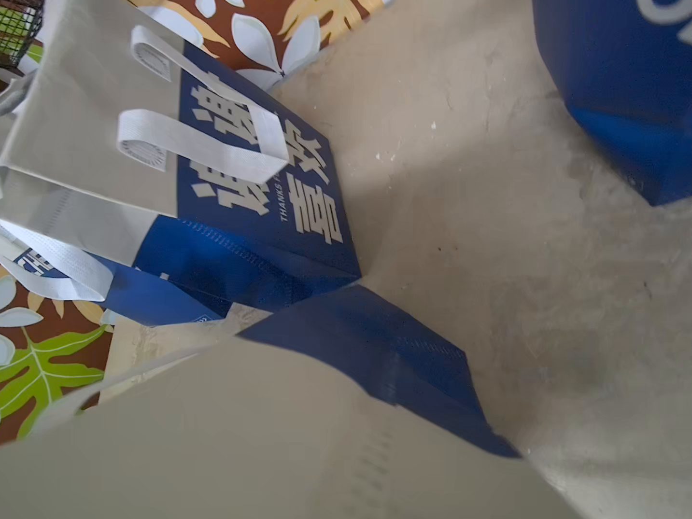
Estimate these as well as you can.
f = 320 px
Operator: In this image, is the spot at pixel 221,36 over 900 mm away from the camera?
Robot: no
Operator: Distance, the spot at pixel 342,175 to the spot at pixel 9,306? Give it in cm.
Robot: Approximately 64.3 cm.
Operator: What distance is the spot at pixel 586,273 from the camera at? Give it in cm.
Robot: About 24.4 cm.
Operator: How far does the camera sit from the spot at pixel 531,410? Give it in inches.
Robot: About 9.5 in.
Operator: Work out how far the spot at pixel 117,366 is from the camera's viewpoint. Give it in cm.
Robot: That's 61.7 cm.
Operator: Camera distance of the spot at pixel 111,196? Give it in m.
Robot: About 0.188 m.
